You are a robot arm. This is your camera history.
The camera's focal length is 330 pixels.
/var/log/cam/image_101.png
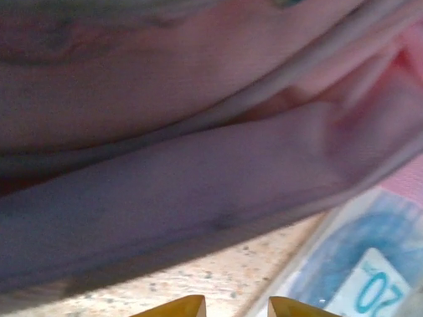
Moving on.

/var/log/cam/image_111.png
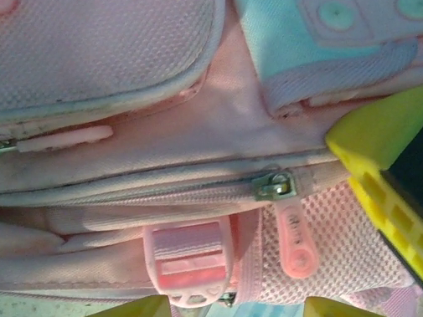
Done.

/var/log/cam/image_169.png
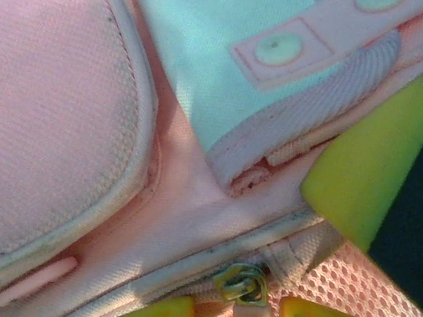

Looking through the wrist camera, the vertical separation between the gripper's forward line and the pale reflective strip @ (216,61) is 2.5 inches up.
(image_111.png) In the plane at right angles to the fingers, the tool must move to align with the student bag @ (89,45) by 1.9 inches left and 2.7 inches up.
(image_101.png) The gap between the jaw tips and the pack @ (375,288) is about 4.6 inches.
